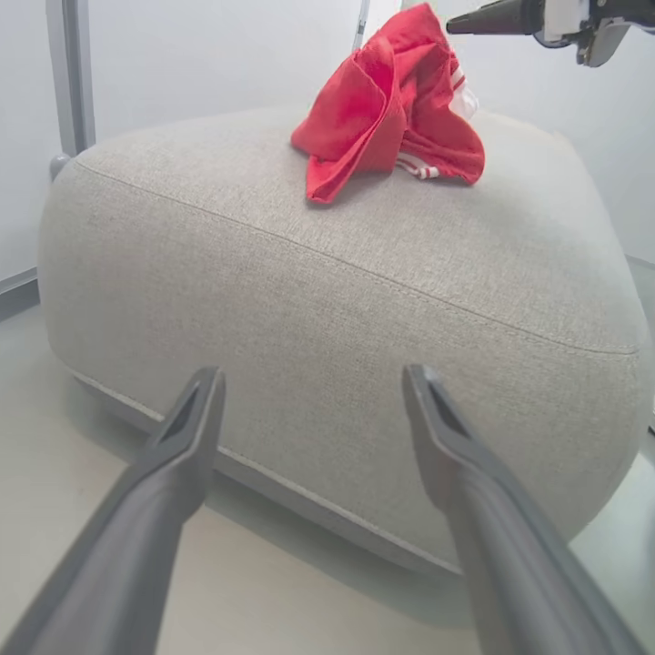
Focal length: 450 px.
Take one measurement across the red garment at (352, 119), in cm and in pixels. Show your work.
Actual size ≈ 14.5 cm
Opposite edges: (291, 137), (454, 91)
Size in pixels = √((454 − 291)² + (137 − 91)²) = 169 px
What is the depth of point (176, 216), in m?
0.353
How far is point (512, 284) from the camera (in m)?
0.308
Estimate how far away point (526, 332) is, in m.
0.293
